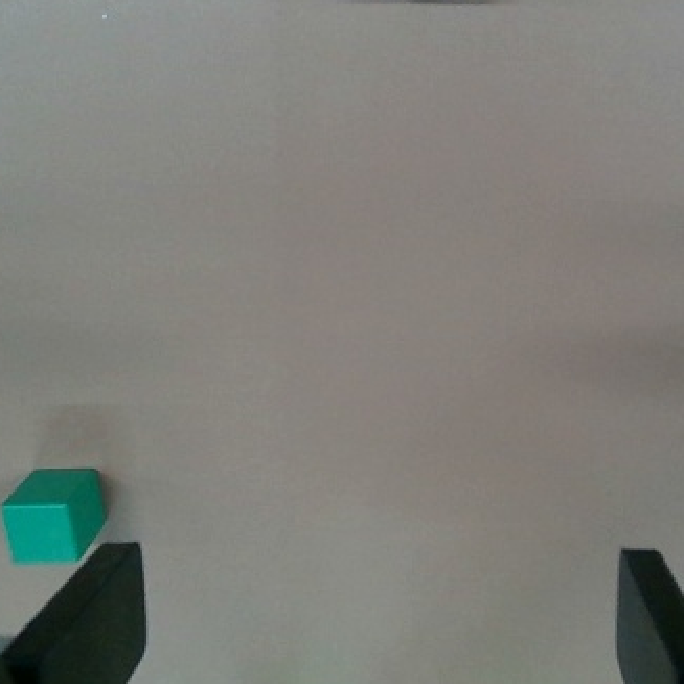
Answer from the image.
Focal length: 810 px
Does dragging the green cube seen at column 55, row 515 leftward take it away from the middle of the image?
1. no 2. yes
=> 2
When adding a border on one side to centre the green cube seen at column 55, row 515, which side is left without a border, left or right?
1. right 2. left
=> 1
